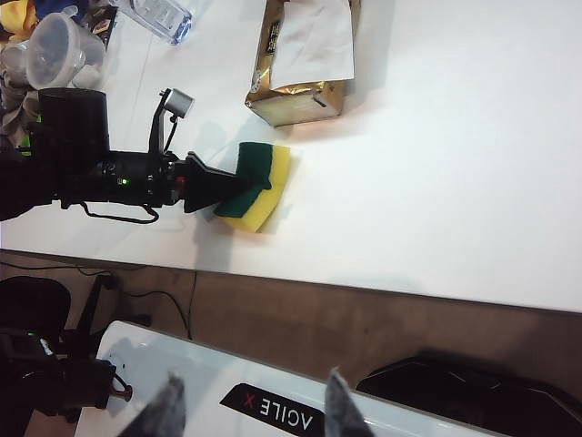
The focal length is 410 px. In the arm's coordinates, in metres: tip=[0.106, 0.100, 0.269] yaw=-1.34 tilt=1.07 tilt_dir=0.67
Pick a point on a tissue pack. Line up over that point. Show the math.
Tissue pack: at (294, 104)
Where the gripper would land: (513, 384)
Offset right in the image ≈ -0.157 m
Offset up in the image ≈ 0.266 m
Image right, in the arm's axes = (cos(yaw), sin(yaw)) = (cos(-1.34), sin(-1.34)) = (0.229, -0.973)
Image up, in the arm's axes = (-sin(yaw), cos(yaw)) = (0.973, 0.229)
Move = offset right × image right + offset up × image up = -0.157 × (0.229, -0.973) + 0.266 × (0.973, 0.229) = (0.223, 0.214) m
Goal = tip + move = (0.106, 0.100) + (0.223, 0.214) = (0.329, 0.314) m
Distance to move = √(0.223² + 0.214²) = 0.309 m
Lined up already (within 0.02 m)? 0.309 ≥ 0.02, so no
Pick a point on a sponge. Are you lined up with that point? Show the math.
Sponge: at (264, 163)
Where the gripper would land: (513, 384)
Offset right in the image ≈ -0.213 m
Offset up in the image ≈ 0.223 m
Image right, in the arm's axes = (cos(yaw), sin(yaw)) = (cos(-1.34), sin(-1.34)) = (0.229, -0.973)
Image up, in the arm's axes = (-sin(yaw), cos(yaw)) = (0.973, 0.229)
Move = offset right × image right + offset up × image up = -0.213 × (0.229, -0.973) + 0.223 × (0.973, 0.229) = (0.168, 0.258) m
Goal = tip + move = (0.106, 0.100) + (0.168, 0.258) = (0.274, 0.358) m
Distance to move = √(0.168² + 0.258²) = 0.308 m
Lined up (within 0.02 m)? 0.308 ≥ 0.02, so no
